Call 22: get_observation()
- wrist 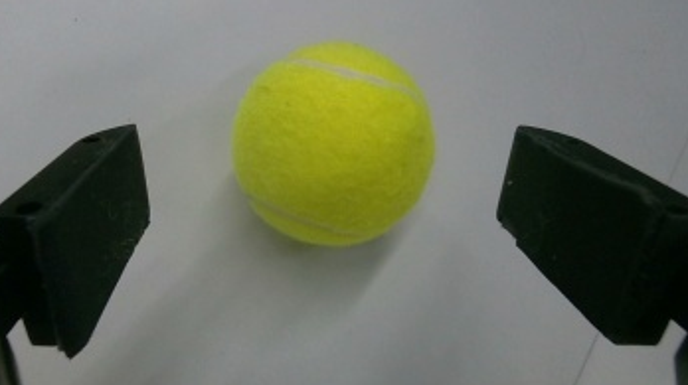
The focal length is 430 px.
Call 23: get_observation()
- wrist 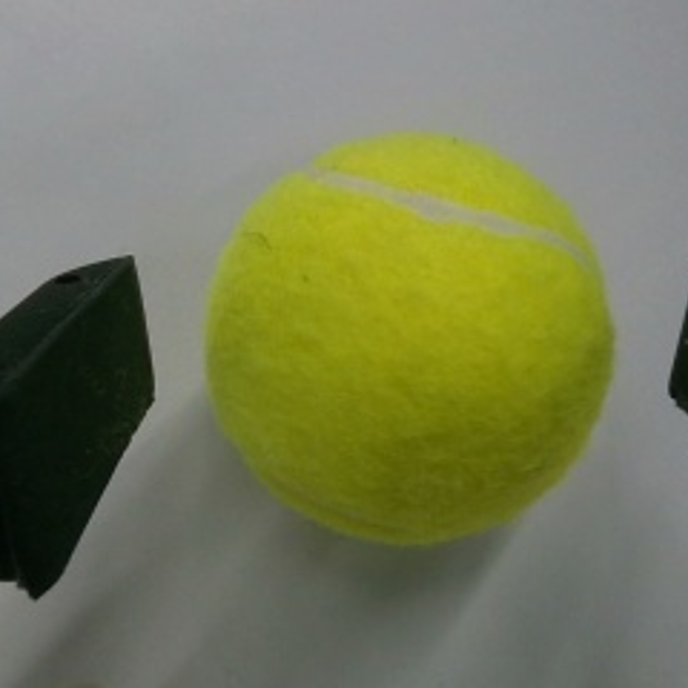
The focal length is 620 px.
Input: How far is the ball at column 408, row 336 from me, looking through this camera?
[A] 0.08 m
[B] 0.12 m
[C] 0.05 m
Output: [A] 0.08 m
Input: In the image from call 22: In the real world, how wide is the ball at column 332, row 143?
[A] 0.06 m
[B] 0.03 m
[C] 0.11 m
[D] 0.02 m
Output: [A] 0.06 m
